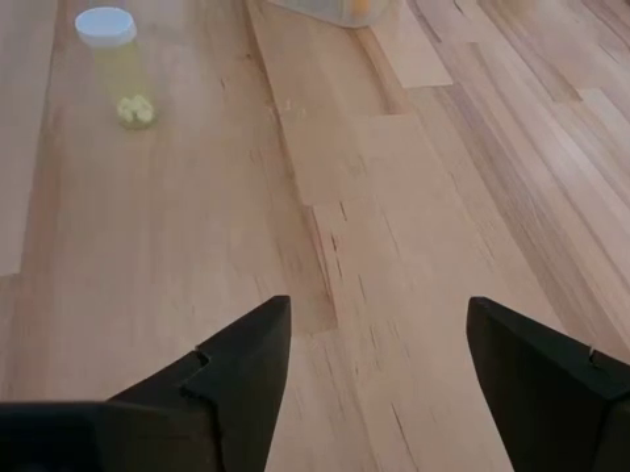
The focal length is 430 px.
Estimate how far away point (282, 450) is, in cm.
17.2
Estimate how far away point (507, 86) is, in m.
0.32
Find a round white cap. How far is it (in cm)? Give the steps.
Pixel: (105, 26)
Opposite edges: (75, 26), (134, 26)
Apparent size = 134 - 75 = 59 px
True size ≈ 2.7 cm
Distance = focal length * true size / apparent size = 430 * 2.7 / 59 = 19.7 cm
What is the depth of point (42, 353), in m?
0.18
